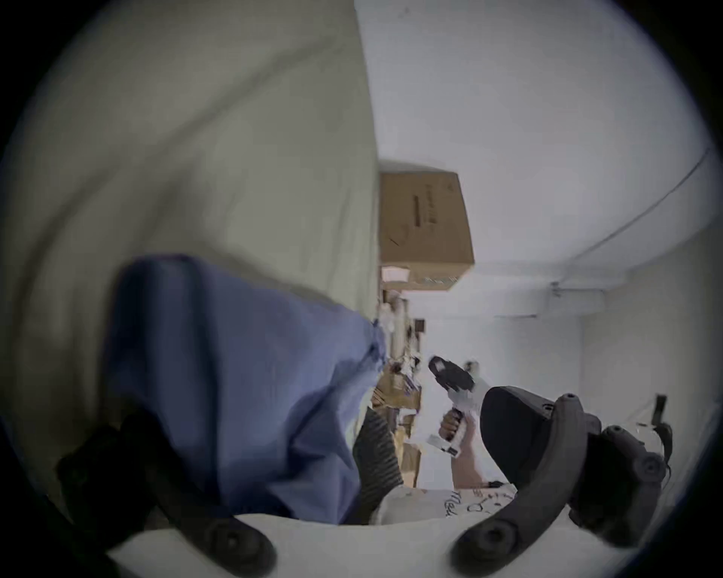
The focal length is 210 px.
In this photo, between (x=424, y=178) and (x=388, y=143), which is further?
(x=424, y=178)

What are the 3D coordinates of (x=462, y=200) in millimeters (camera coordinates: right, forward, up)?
(569, 1062, 509)

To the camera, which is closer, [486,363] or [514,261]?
[514,261]

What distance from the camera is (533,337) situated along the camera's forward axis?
9.533 feet

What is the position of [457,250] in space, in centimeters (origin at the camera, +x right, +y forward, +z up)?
(47.9, 99.2, 20.0)

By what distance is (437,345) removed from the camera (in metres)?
3.212

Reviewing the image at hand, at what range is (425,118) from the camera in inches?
29.89

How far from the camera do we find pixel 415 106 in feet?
2.287

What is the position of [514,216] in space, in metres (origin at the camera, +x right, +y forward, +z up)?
(1.269, 1.416, 0.610)

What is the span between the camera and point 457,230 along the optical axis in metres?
1.018

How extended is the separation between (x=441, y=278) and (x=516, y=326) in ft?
9.606

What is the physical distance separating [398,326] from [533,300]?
115.04 inches

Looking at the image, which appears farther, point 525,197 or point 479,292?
point 479,292

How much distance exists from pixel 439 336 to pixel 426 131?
299.7cm

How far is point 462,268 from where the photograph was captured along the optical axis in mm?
1024

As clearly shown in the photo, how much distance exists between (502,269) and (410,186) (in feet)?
6.671

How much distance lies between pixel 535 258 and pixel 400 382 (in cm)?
226.9

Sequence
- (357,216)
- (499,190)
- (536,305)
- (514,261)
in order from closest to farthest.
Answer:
(357,216) → (499,190) → (514,261) → (536,305)

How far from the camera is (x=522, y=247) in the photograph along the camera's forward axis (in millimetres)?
1928

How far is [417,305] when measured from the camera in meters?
3.259

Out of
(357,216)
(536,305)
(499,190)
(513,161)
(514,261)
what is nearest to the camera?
(357,216)

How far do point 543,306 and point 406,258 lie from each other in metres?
3.430

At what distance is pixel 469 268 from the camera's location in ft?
3.355
